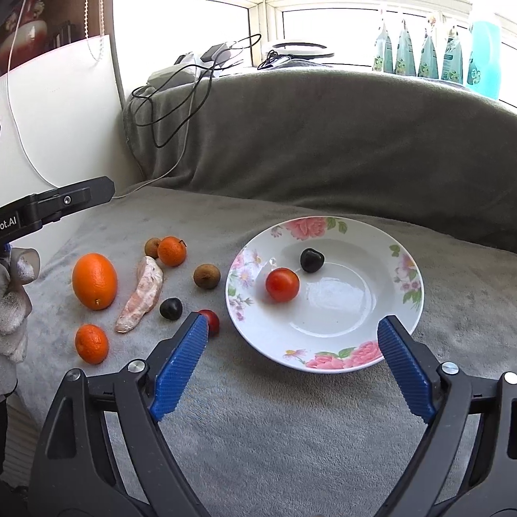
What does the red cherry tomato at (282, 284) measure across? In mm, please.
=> 31 millimeters
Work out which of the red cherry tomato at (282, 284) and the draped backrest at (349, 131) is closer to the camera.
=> The red cherry tomato
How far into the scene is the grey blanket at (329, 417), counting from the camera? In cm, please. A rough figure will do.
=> 15 centimeters
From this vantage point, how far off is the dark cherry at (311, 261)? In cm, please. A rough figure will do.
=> 25 centimeters
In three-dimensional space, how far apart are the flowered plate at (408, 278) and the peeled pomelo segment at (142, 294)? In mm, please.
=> 268 millimeters
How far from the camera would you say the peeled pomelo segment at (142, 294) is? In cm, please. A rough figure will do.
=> 22 centimeters
